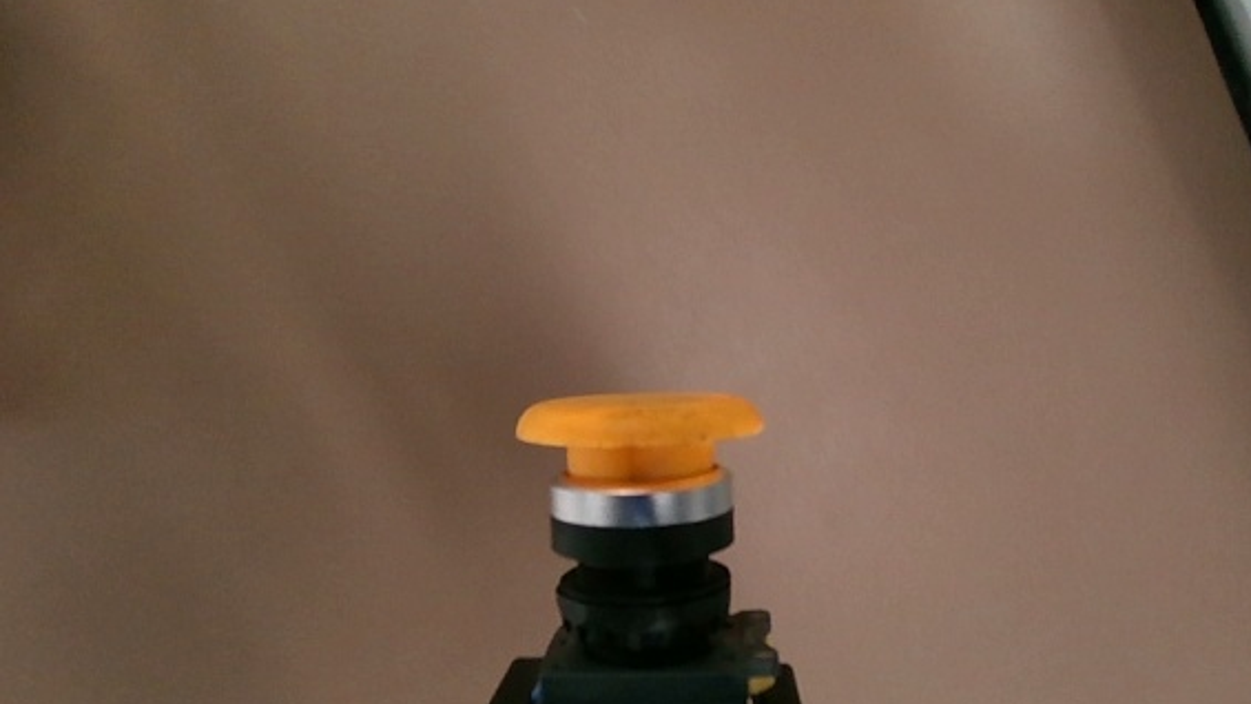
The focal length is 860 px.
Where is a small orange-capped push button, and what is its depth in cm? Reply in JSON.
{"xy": [647, 437], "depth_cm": 13.0}
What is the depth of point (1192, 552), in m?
0.44
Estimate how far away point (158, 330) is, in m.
0.39
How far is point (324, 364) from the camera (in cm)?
40.1
